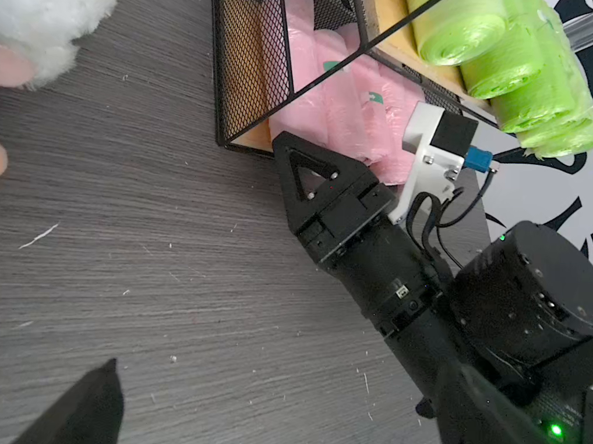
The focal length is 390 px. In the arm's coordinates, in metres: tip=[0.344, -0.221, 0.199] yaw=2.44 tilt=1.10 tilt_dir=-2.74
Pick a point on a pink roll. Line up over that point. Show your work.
Pink roll: at (302, 117)
Spot straight below the gripper: (57, 379)
Gap right in the picture ≈ 0.139 m
Gap up in the picture ≈ 0.191 m
Picture right, in the arm's axes = (cos(yaw), sin(yaw)) = (cos(2.44), sin(2.44)) = (-0.764, 0.645)
Picture up, in the arm's axes = (-sin(yaw), cos(yaw)) = (-0.645, -0.764)
Move = gap right · picture right + gap up · picture up = 0.139 · (-0.764, 0.645) + 0.191 · (-0.645, -0.764) = (-0.229, -0.056) m
Target = tip + move = (0.344, -0.221) + (-0.229, -0.056) = (0.115, -0.277) m
Distance to move = √((-0.229)² + (-0.056)²) = 0.236 m
Lined up to begin with (within 0.02 m)? 0.236 ≥ 0.02, so no
